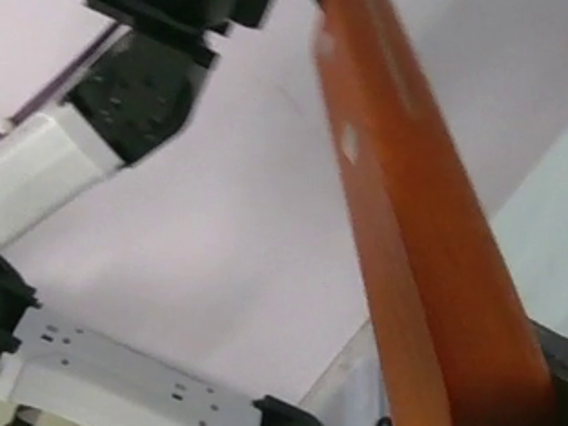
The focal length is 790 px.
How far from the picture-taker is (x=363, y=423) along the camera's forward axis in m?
0.798

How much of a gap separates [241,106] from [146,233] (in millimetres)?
200

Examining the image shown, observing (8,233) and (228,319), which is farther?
(228,319)

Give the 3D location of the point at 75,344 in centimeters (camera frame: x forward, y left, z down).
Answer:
(56.1, 15.3, 9.6)

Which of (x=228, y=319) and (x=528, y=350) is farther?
(x=228, y=319)

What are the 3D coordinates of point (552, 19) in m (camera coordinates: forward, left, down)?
(0.724, -0.236, -0.173)

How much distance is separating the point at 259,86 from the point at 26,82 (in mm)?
240

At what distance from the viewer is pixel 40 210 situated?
47.2 centimetres

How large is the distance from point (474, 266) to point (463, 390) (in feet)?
0.061

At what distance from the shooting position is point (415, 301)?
11.2cm

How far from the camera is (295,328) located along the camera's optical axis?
3.134 feet

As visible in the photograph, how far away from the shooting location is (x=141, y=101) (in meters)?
0.430

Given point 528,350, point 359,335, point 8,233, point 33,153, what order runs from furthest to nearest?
point 359,335, point 8,233, point 33,153, point 528,350

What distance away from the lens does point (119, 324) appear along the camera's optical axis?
3.182 ft

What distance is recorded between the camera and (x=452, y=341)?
0.349 ft

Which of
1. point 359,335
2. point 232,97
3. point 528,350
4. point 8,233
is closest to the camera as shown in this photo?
point 528,350

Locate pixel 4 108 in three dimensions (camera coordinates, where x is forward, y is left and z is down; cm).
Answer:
(79.9, 29.6, -11.1)

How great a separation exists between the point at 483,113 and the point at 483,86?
0.029 metres

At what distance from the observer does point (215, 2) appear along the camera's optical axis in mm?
402

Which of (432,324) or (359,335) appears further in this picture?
(359,335)

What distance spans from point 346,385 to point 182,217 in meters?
0.261

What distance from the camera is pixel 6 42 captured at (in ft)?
2.494

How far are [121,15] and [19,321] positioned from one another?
257 millimetres
